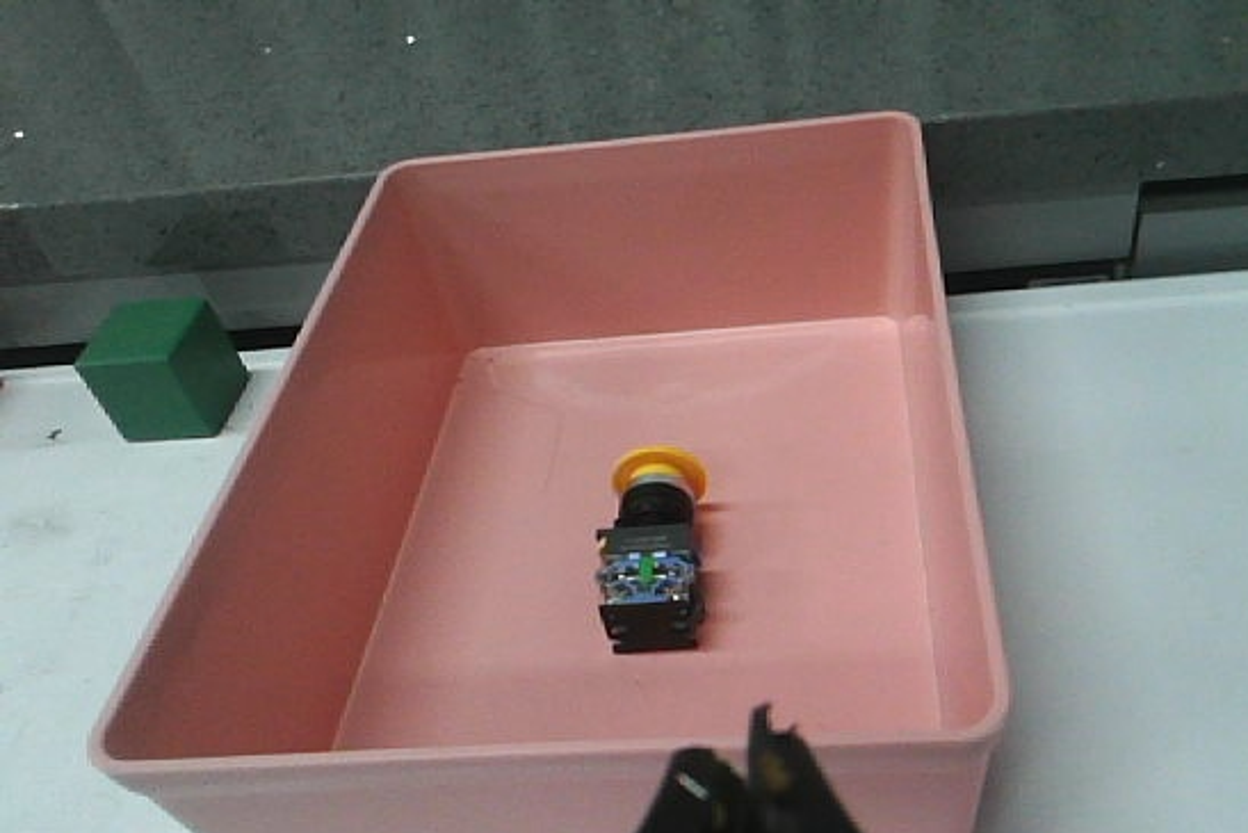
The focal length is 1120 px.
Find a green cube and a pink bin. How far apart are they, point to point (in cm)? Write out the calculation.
Green cube: pixel (160, 366), depth ≈ 52.6 cm
Pink bin: pixel (377, 697), depth ≈ 42.2 cm
Offset across the image ≈ 19.1 cm
Depth offset = 52.6 - 42.2 = 10.4 cm
Straight-line distance = sqrt(offset across the image^2 + depth offset^2) = sqrt(19.1^2 + 10.4^2) = 21.7 cm
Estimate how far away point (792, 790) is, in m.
0.099
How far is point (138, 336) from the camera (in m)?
0.540
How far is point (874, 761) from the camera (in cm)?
27.5
